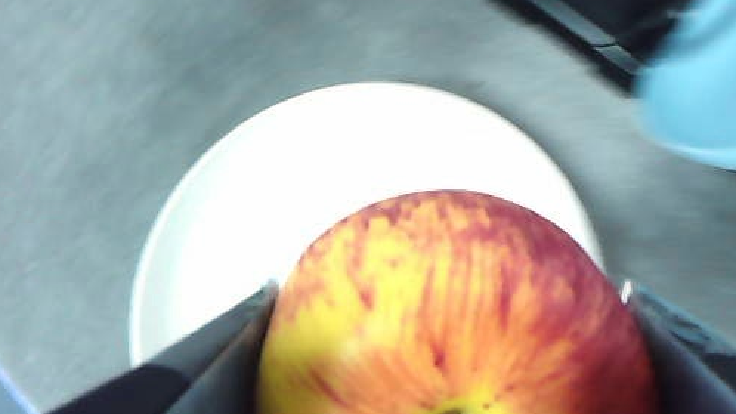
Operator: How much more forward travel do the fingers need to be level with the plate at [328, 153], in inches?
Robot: The plate at [328, 153]: 7.3 in.
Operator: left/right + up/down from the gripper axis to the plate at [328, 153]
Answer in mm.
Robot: Go 59 mm to the left and 34 mm down.
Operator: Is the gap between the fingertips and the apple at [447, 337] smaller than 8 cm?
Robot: yes
